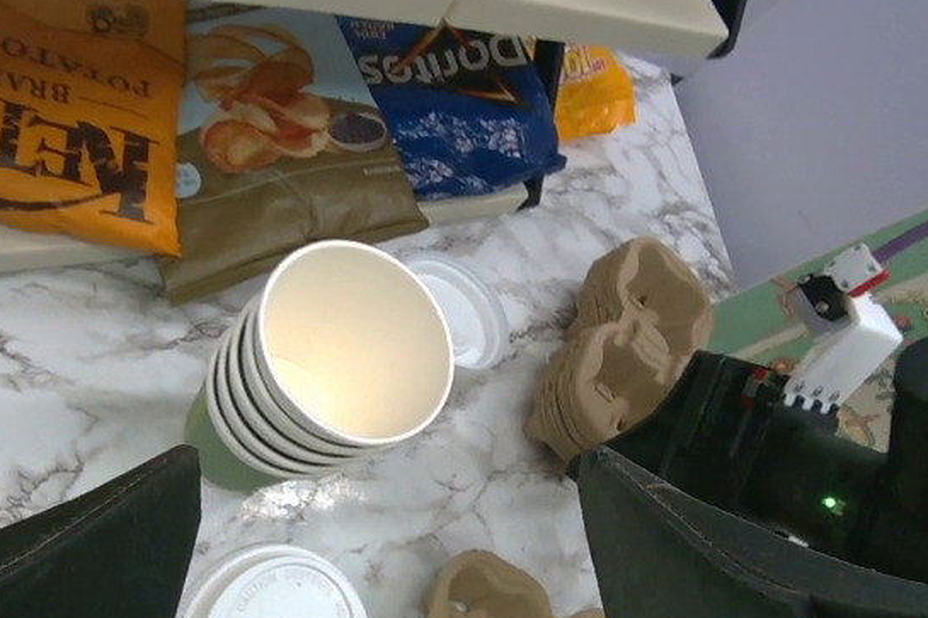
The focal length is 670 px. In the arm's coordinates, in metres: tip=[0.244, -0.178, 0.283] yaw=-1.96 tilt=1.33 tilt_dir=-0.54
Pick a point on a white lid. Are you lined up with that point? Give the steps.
White lid: at (472, 310)
Going straight down, the gripper lands at: (148, 585)
Gap right in the picture ≈ 0.183 m
Gap up in the picture ≈ 0.195 m
Picture right, in the arm's axes = (cos(yaw), sin(yaw)) = (cos(-1.96), sin(-1.96)) = (-0.379, -0.925)
Picture up, in the arm's axes = (-sin(yaw), cos(yaw)) = (0.925, -0.379)
Move = gap right × picture right + gap up × picture up = 0.183 × (-0.379, -0.925) + 0.195 × (0.925, -0.379) = (0.111, -0.243) m
Target = tip + move = (0.244, -0.178) + (0.111, -0.243) = (0.355, -0.421) m
Length of the move = √(0.111² + (-0.243)²) = 0.267 m
Lined up (within 0.02 m)? 0.267 ≥ 0.02, so no
